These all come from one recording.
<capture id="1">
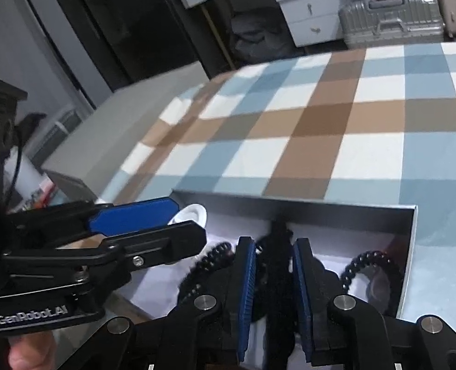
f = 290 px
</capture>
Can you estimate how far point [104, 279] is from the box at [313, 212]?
approximately 12 cm
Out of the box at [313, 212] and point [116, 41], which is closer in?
the box at [313, 212]
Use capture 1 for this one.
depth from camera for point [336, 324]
approximately 7 cm
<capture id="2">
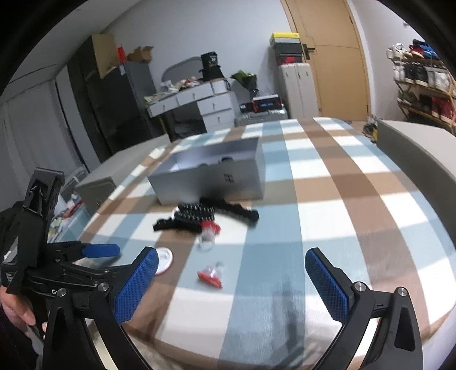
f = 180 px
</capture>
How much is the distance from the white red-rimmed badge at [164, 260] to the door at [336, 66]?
approximately 243 cm
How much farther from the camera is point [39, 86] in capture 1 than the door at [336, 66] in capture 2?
128 cm
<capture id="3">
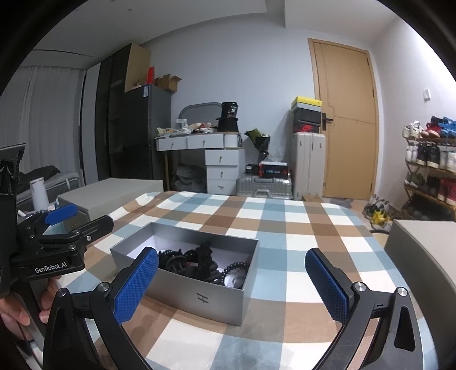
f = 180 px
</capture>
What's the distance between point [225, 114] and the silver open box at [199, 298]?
approximately 173 cm
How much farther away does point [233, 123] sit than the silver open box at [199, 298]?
approximately 149 cm
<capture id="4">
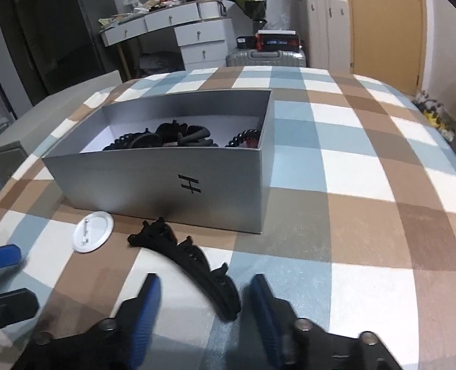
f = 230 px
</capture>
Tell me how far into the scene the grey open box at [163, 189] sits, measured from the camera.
approximately 14 cm
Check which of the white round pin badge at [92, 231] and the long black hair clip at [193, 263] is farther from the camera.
the white round pin badge
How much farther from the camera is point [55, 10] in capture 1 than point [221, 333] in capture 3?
198 cm
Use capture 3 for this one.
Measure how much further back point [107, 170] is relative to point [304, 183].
approximately 65 cm
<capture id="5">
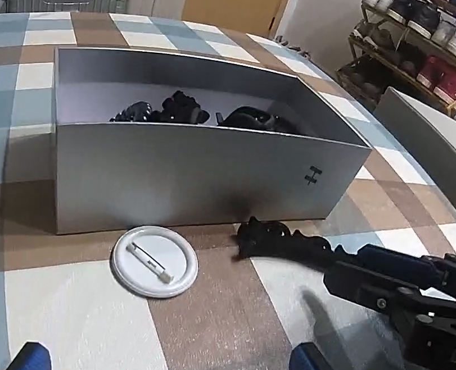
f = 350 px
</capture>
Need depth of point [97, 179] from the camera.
approximately 14 cm
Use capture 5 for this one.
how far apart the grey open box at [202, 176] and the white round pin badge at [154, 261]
approximately 5 cm
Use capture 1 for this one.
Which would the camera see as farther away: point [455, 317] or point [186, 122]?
point [186, 122]
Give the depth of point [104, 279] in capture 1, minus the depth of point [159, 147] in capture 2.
-56 cm
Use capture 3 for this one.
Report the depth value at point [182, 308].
approximately 17 cm
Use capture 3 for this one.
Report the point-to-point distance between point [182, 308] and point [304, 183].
approximately 156 cm
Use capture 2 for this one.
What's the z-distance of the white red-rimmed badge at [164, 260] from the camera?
approximately 20 cm
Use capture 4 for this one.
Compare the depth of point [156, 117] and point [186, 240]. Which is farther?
point [156, 117]
